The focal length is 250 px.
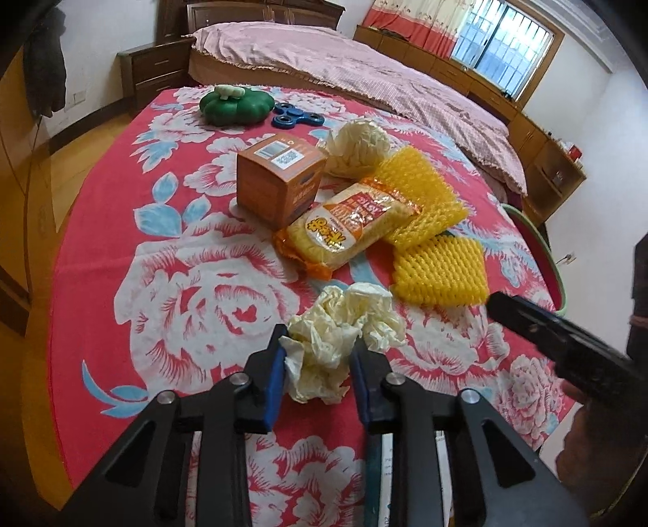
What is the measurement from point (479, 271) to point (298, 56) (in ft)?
3.895

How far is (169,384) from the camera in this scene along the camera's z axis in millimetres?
105

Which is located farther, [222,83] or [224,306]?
[222,83]

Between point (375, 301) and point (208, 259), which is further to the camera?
point (208, 259)

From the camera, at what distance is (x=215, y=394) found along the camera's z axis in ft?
0.223

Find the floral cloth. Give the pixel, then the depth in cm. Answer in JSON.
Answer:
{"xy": [170, 284], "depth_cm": 13.5}

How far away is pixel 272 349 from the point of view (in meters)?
0.098

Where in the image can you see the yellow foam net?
[440, 268]

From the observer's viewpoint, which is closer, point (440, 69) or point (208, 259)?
point (208, 259)

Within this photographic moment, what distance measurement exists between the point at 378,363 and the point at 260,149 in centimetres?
14.1

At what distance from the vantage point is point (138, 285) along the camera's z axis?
0.417ft

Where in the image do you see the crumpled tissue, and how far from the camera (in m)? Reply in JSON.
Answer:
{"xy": [344, 328], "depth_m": 0.110}

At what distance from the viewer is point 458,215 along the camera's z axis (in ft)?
0.583

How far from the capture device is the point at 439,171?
31.0 cm

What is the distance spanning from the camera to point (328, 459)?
0.345ft

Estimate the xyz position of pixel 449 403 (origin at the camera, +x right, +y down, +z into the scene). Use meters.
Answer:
(0.045, 0.047, 0.069)

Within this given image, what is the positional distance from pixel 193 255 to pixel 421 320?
164 mm

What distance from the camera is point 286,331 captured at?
0.113 m

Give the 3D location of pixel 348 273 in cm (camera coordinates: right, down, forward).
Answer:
(1.9, 0.4, 17.3)

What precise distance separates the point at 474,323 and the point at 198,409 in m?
0.203
